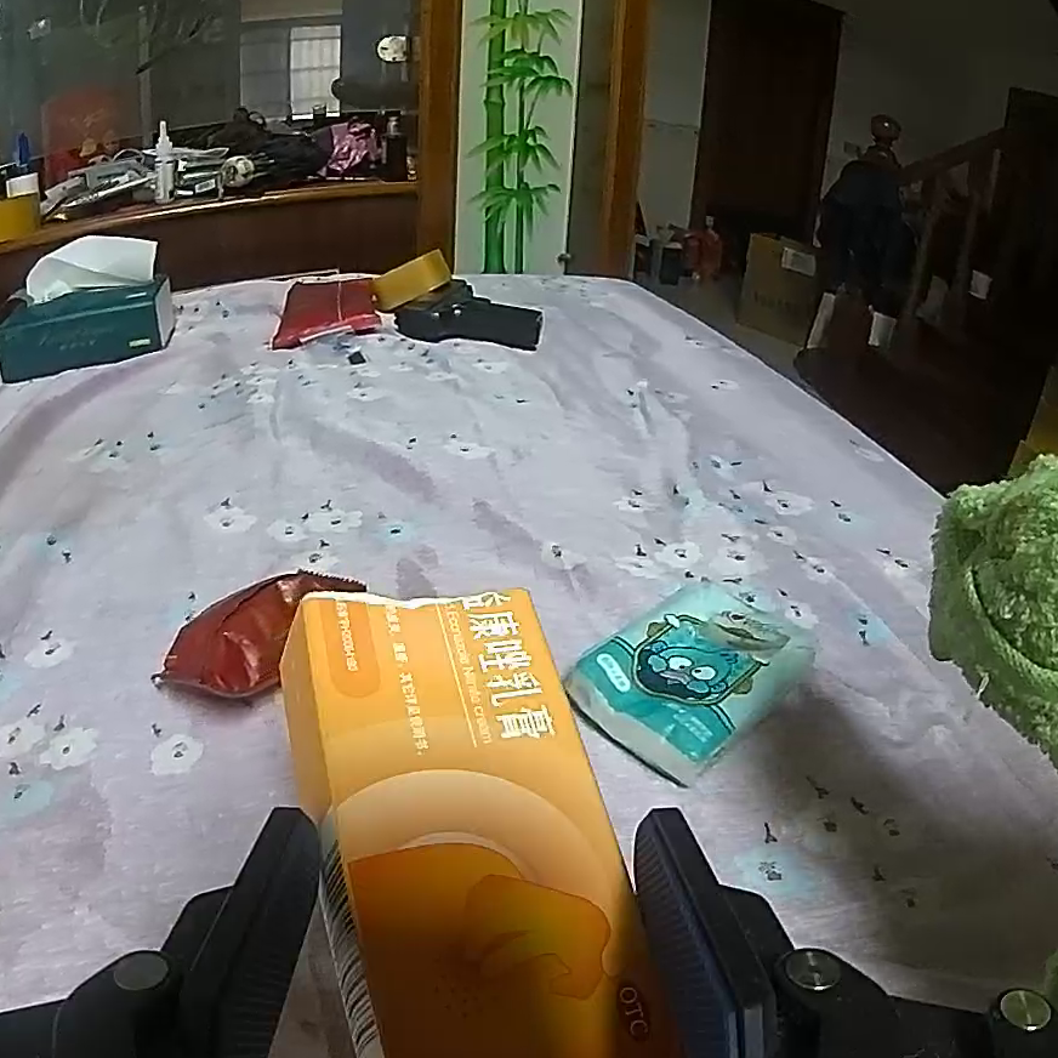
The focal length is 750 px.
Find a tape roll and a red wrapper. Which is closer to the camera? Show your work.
Tape roll: at (411, 282), depth: about 58.6 cm
Red wrapper: at (242, 640), depth: about 22.7 cm
Depths: 22.7 < 58.6
Closer to the camera: red wrapper
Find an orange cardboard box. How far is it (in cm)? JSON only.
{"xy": [472, 858], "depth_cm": 11.2}
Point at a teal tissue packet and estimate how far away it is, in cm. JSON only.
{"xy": [684, 676], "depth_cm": 22.9}
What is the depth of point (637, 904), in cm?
11.1
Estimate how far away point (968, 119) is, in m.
3.119
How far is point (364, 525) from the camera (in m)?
0.329
